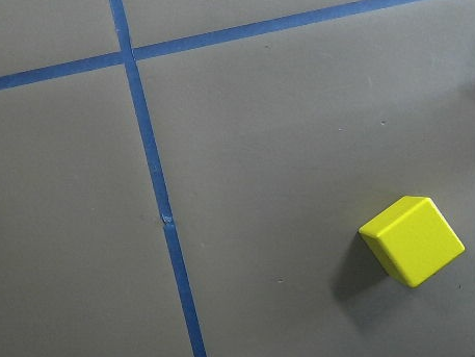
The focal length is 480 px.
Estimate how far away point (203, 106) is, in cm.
38.5
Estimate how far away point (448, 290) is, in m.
0.40
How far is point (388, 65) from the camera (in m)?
0.40
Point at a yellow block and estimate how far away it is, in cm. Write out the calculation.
Position in the image: (412, 238)
Edges: (388, 207), (435, 272)
Size in pixels = √((435 - 388)² + (272 - 207)²) = 80 px
Actual size ≈ 6.1 cm
Distance from the camera = focal length · actual size / size in pixels = 480 · 6.1 / 80 = 36.6 cm
